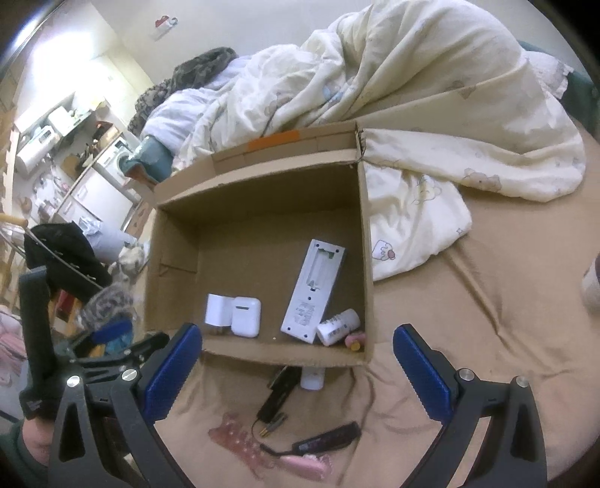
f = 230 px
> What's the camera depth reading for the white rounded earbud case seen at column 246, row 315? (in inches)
The scene depth at the white rounded earbud case seen at column 246, row 315 is 12 inches.
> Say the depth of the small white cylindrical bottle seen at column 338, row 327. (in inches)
Seen from the camera, the small white cylindrical bottle seen at column 338, row 327 lies at a depth of 10 inches.
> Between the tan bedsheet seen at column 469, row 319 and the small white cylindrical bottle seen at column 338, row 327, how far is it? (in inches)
Measured point to point, the small white cylindrical bottle seen at column 338, row 327 and the tan bedsheet seen at column 469, row 319 are 6 inches apart.
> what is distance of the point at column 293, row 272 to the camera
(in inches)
From the lens, the point at column 293, row 272 is about 12 inches away.
